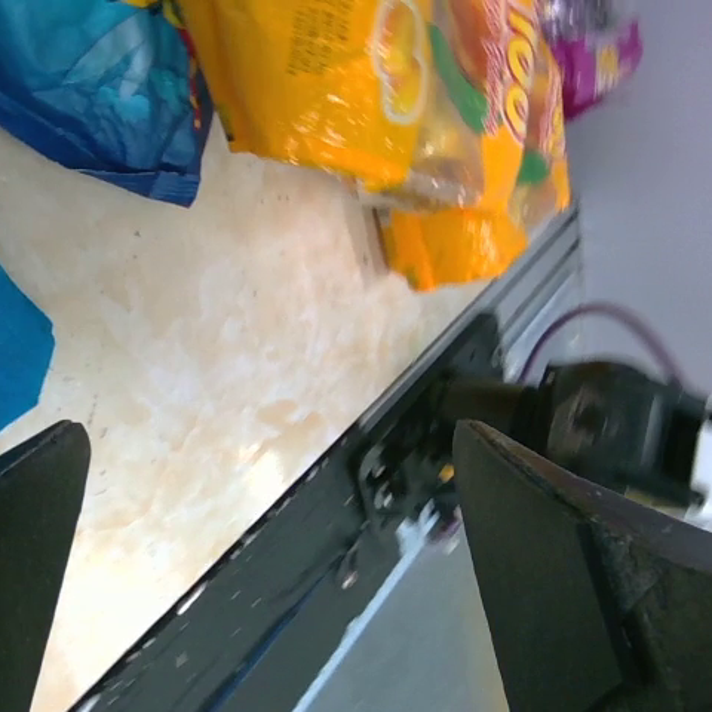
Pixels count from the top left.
Operator: A card covers exactly one half of the image, right or left. Which half must it be if the part of the blue bag at <67, 67> is hidden?
Robot: left
Operator: Once the photo is flipped left to right, which side of the frame holds the blue bag at <67, 67>, right or left?
Robot: right
